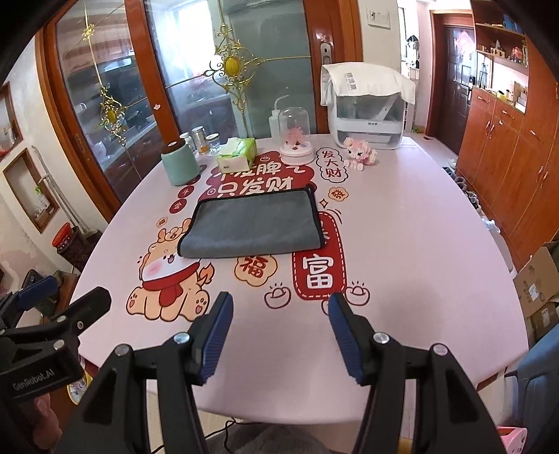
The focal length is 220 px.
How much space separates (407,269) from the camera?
345mm

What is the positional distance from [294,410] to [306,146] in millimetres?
646

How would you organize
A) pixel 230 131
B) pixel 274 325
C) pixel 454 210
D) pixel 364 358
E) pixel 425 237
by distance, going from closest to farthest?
pixel 364 358
pixel 274 325
pixel 425 237
pixel 454 210
pixel 230 131

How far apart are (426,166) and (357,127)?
0.880 feet

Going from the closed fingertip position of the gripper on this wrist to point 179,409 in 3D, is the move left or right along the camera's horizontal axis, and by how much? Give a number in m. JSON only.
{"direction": "left", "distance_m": 0.032}

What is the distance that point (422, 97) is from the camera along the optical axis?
6.897 ft

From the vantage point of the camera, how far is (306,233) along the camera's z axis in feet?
1.320

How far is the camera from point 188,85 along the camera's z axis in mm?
649

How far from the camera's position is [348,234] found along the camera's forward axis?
1.371ft

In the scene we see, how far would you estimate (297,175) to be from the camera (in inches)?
23.05

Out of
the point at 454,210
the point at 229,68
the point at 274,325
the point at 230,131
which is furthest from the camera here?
the point at 230,131

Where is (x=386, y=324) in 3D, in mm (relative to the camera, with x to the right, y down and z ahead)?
(167, 133, 288)

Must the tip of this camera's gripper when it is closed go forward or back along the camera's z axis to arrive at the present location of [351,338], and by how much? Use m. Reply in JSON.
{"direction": "back", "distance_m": 0.047}

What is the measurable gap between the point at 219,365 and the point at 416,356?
298mm

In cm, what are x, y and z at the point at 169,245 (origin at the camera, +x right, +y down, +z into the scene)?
(-26.5, 1.4, 46.4)

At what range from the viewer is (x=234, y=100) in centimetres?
72.3

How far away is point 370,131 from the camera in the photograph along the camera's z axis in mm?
587

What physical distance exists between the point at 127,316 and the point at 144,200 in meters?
0.438

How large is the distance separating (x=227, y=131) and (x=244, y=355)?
85.9cm

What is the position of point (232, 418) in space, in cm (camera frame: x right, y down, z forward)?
(-7.2, 26.9, 23.1)

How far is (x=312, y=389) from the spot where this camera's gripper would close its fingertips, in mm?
211

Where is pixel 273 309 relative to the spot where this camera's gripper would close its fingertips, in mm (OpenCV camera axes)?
(-12, 77, 206)

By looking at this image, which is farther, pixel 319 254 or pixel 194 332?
pixel 319 254

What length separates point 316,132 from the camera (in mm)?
821

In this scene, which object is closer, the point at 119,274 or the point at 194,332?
the point at 194,332

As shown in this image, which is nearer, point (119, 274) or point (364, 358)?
point (364, 358)

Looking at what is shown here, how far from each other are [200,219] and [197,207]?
0.039 metres
